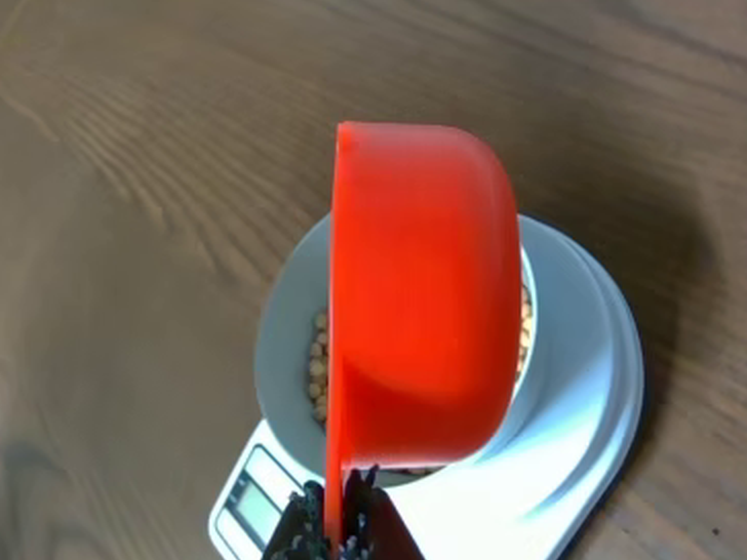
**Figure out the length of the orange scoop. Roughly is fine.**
5 centimeters

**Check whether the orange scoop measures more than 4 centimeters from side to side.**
nope

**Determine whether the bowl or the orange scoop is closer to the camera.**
the orange scoop

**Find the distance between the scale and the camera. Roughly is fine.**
26 centimeters

